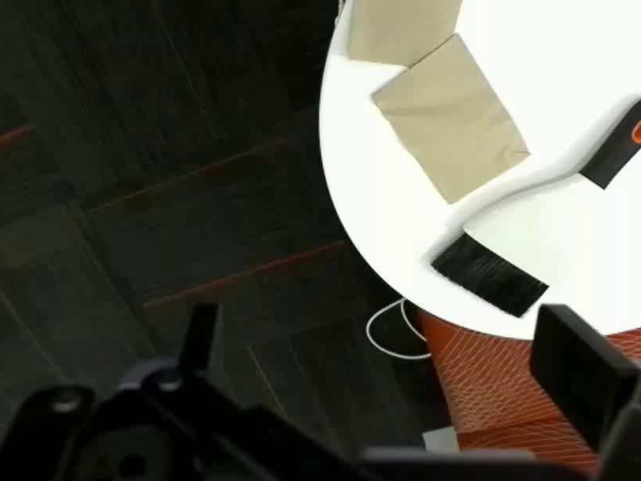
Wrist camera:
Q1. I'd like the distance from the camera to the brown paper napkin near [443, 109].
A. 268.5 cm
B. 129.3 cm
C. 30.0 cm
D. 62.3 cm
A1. D.

